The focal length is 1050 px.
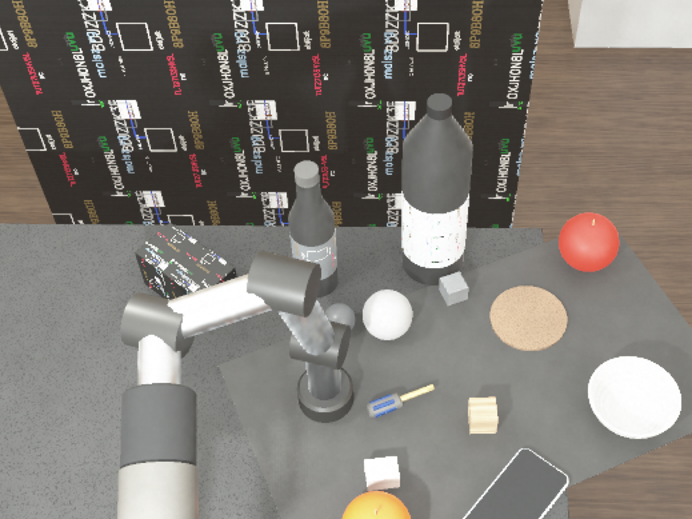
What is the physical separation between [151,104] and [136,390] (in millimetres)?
925

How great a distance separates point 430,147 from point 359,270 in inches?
10.95

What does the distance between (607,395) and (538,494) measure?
17.0cm

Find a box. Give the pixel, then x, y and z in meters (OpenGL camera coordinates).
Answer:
(180, 264), at (-0.221, -0.007, -1.410)

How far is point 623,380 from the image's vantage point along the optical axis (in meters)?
1.35

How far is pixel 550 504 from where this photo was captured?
125.4 centimetres

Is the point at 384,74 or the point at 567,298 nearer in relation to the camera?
the point at 567,298

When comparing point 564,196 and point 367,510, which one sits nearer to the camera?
point 367,510

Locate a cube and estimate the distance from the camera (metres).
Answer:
[454,288], 1.424 metres

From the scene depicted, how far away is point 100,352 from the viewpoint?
1.42 m

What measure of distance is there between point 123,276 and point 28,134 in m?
0.54

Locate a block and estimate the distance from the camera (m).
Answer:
(382, 472), 1.267 m

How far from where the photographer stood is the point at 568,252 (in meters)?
1.43

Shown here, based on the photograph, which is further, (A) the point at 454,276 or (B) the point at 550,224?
(B) the point at 550,224

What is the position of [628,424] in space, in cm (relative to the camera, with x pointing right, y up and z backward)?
(35.5, -20.8, -131.9)

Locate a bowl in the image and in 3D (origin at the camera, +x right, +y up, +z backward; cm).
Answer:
[634,396], at (36.9, -17.6, -134.2)

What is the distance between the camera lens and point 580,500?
200.0cm

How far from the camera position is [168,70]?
1760mm

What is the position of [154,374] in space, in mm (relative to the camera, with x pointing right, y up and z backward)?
(-185, -111, -1018)

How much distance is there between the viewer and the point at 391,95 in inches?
70.25

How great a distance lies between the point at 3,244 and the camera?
1.54 meters
